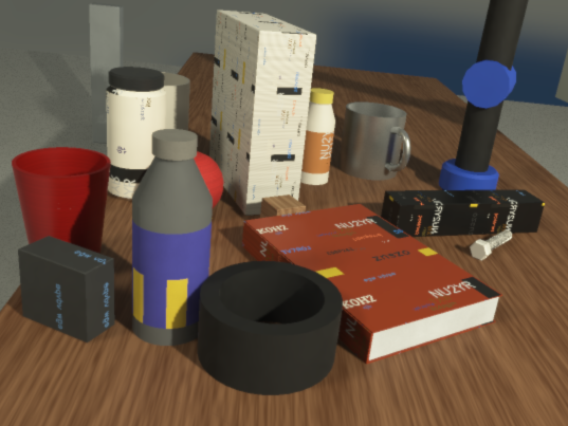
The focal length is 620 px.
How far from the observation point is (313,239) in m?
0.59

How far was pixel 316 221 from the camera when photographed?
626mm

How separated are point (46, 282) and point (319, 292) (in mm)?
197

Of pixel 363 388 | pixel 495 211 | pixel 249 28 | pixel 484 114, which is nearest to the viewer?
pixel 363 388

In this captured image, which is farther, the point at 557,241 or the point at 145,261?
the point at 557,241

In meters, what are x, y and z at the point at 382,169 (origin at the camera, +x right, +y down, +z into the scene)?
(0.134, -0.059, 0.838)

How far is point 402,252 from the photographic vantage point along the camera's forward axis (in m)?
0.58

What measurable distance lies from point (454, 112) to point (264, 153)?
0.73 metres

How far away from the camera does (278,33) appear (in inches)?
24.42

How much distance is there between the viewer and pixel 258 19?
2.297ft

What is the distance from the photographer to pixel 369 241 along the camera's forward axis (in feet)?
1.95

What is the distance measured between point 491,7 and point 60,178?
1.768 feet

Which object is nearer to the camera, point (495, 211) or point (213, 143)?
point (495, 211)

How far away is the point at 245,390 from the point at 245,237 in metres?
0.21

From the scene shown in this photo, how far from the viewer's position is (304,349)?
41.4 cm

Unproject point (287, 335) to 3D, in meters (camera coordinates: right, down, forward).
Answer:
(0.002, 0.079, 0.404)

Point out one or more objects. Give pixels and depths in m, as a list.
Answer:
- box [259, 106]: 0.645 m
- cup [63, 197]: 0.492 m

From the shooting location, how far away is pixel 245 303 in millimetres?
491
